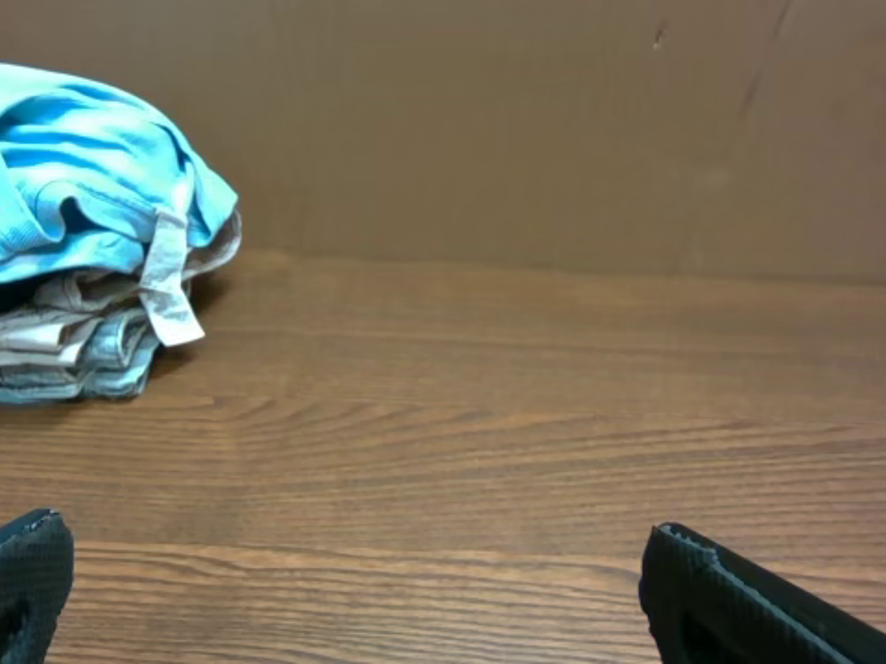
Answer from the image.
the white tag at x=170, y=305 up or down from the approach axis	down
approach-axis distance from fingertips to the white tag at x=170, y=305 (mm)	318
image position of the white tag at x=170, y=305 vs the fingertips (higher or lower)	higher
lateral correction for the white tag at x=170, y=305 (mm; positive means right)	-135
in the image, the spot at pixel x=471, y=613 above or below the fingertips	below
